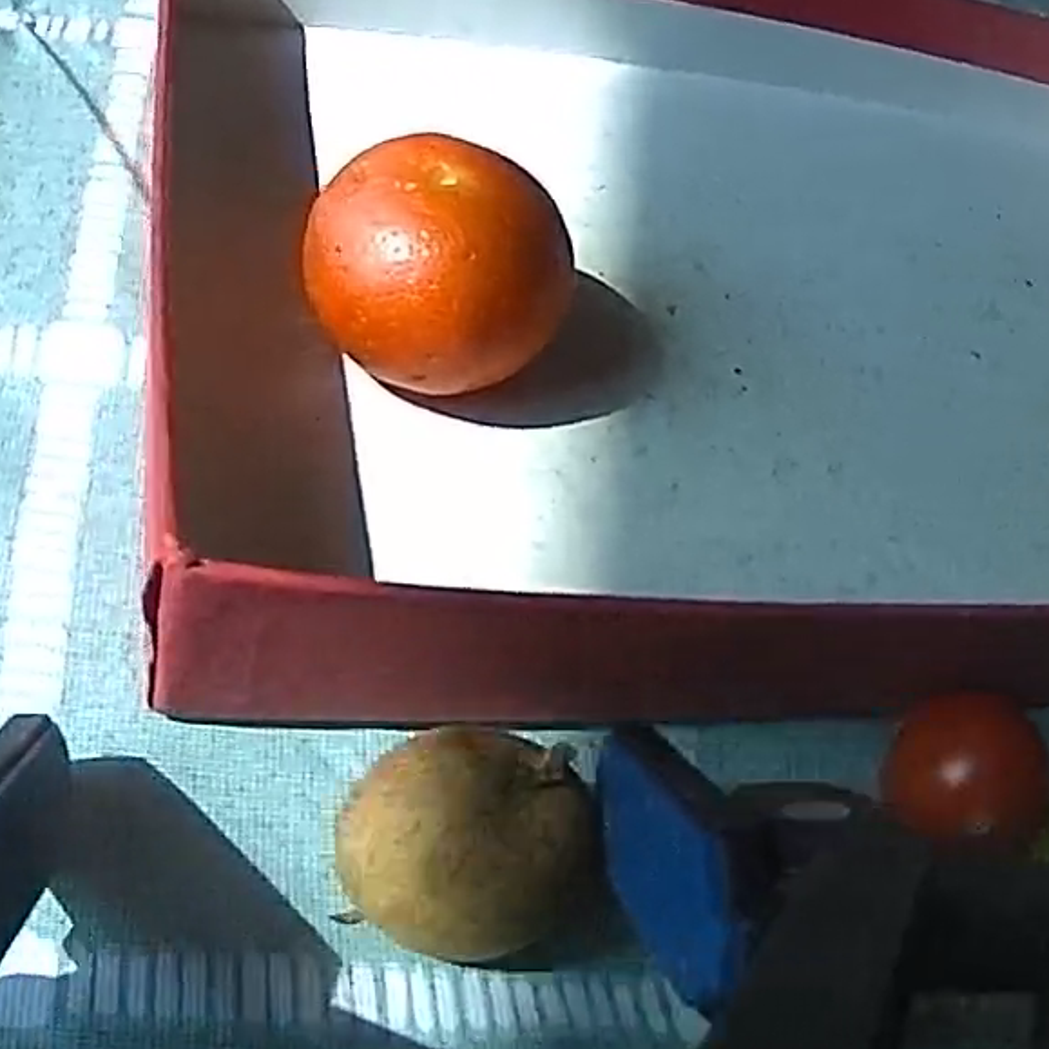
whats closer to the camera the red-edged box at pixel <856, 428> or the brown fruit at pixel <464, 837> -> The brown fruit
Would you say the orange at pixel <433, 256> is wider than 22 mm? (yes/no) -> Yes
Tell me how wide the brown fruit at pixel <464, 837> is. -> 28 mm
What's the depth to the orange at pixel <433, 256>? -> 205 mm
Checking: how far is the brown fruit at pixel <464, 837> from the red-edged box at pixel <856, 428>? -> 135 mm
